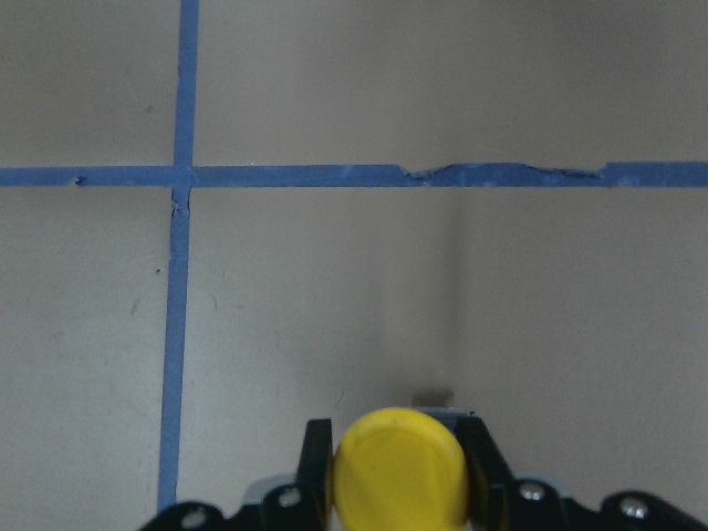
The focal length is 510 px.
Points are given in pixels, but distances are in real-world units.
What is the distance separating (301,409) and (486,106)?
0.503 ft

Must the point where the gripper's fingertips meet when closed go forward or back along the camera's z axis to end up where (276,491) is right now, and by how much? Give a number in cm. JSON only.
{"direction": "back", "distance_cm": 4.7}

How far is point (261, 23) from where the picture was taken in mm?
238

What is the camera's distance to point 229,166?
0.790 feet

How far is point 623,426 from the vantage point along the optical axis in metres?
0.20

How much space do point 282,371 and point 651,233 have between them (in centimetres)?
16.3

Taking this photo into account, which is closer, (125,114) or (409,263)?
(409,263)

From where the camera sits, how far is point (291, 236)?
0.23 meters

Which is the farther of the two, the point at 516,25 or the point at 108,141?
the point at 108,141

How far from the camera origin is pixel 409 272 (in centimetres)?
22.0

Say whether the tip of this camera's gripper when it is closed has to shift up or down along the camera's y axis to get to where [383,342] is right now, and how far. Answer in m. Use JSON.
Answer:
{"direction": "up", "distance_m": 0.024}

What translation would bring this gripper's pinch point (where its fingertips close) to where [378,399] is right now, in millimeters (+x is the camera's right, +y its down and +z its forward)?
(-2, 0, 62)

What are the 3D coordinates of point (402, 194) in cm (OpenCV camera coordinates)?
(2.0, -3.1, 22.2)

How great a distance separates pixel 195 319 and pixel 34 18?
183mm

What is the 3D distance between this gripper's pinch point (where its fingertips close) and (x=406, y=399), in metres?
0.06

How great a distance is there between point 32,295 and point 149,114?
0.11m

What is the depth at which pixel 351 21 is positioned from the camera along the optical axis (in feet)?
0.75

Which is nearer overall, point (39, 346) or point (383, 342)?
point (383, 342)

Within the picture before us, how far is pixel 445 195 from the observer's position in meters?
0.22

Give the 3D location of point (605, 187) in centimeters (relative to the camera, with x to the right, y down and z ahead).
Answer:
(9.8, -3.1, 20.3)

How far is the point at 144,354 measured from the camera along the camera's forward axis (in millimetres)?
250

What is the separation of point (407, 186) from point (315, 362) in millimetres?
87

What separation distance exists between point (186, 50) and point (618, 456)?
260 mm

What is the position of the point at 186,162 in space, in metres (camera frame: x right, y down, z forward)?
(-0.081, -0.050, 0.246)

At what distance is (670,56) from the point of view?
19.8 centimetres
